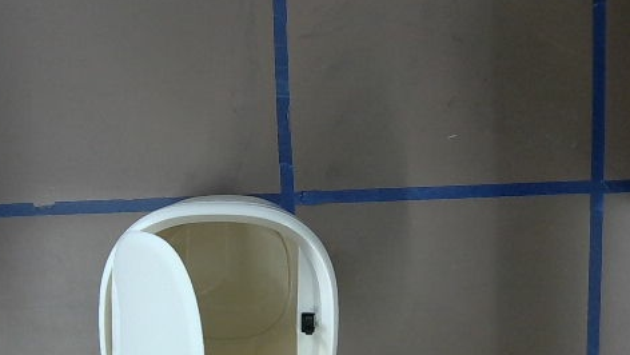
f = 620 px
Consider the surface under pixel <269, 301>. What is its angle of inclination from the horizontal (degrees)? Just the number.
2
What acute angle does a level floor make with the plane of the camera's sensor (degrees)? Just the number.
7
